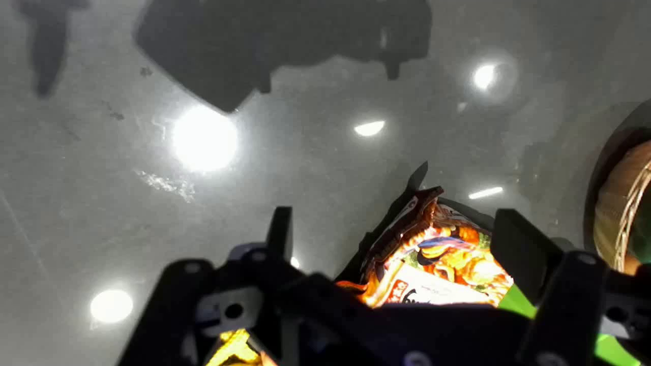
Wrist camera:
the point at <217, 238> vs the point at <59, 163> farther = point at <217, 238>
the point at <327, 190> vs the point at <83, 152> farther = point at <327, 190>
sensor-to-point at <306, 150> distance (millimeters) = 306
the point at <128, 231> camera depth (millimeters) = 292
